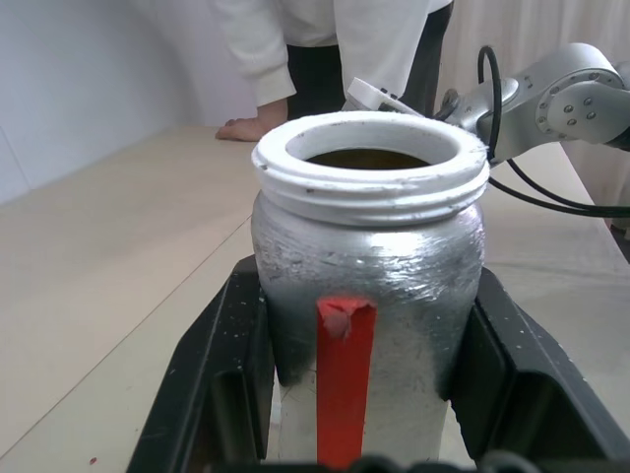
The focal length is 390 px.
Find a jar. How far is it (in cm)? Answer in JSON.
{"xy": [384, 241], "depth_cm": 5.8}
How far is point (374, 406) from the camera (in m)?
0.07
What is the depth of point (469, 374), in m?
0.07
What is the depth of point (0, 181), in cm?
57.2
